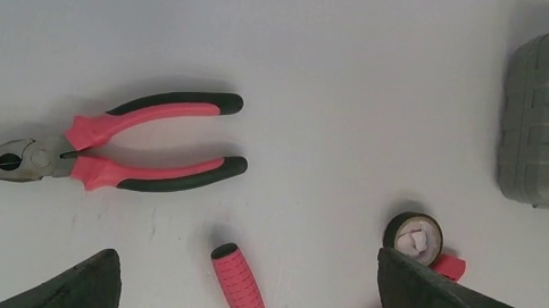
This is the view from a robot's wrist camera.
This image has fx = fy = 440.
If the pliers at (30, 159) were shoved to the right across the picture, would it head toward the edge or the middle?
the middle
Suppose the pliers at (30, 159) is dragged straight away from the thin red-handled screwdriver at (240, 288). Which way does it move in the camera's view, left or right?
left
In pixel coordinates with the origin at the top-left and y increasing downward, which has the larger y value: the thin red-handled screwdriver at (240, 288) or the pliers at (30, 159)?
the thin red-handled screwdriver
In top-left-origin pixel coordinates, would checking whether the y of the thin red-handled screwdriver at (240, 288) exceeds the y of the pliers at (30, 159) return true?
yes
